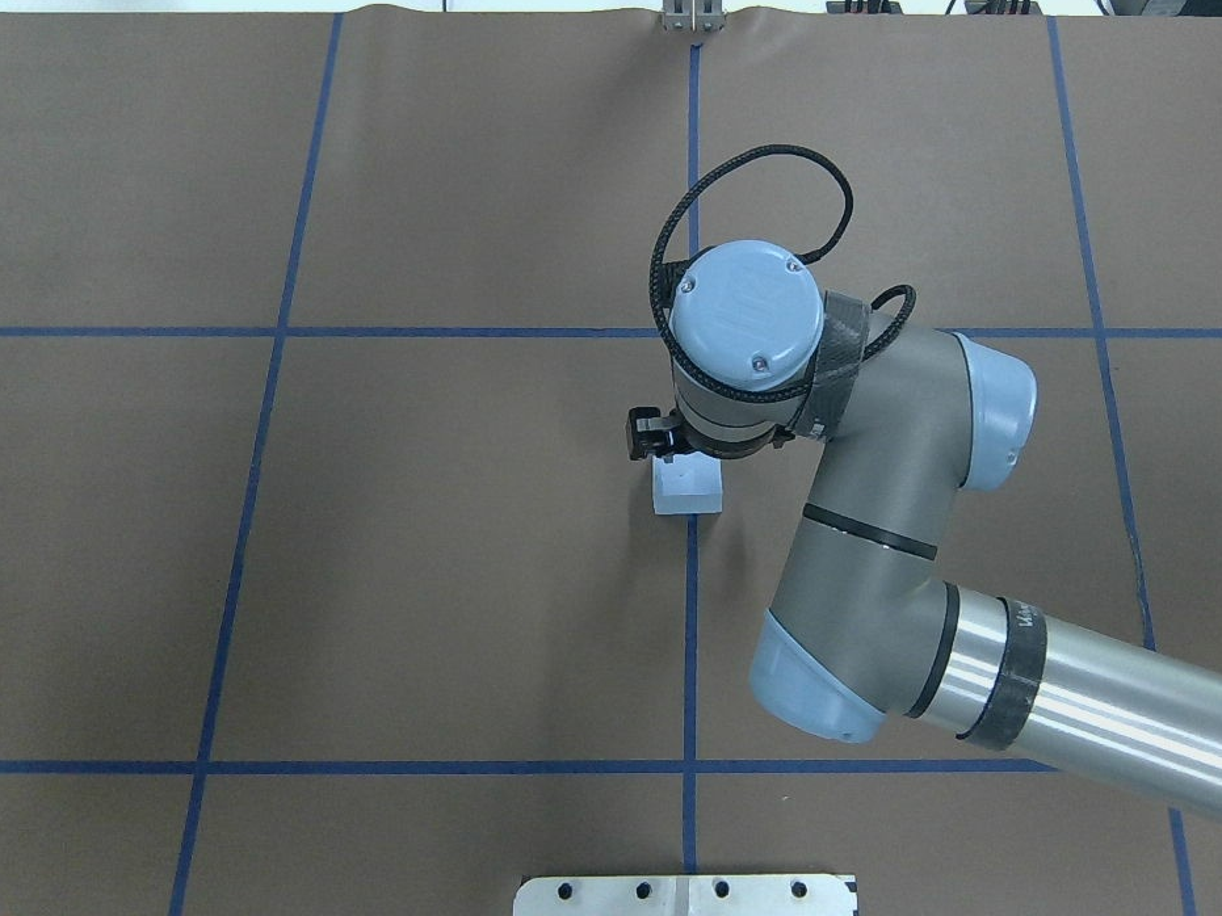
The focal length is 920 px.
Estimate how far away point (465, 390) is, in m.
0.88
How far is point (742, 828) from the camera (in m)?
0.74
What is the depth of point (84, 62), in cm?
100.3
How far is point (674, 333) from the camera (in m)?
0.46
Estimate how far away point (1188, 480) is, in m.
0.85
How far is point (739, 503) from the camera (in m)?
0.84
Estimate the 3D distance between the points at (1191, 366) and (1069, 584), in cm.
25.9
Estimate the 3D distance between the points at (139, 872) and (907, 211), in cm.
89.6
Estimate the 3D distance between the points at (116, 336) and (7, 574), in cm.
23.8
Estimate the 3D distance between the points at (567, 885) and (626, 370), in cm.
45.0
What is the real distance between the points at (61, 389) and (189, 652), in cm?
29.4
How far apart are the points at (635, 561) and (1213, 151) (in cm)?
75.3
